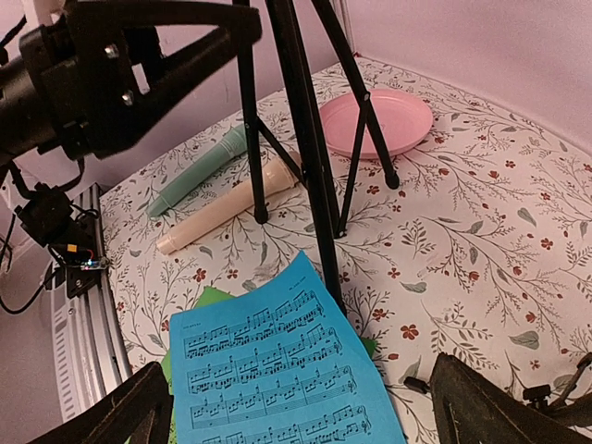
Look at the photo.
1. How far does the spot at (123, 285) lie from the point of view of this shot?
39.8 cm
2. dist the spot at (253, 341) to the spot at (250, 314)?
3.2 cm
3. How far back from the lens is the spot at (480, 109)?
47.6 cm
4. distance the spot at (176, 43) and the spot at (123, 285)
49.5 cm
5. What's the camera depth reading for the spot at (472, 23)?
43.9 cm
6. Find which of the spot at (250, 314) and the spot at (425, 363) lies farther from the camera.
The spot at (250, 314)
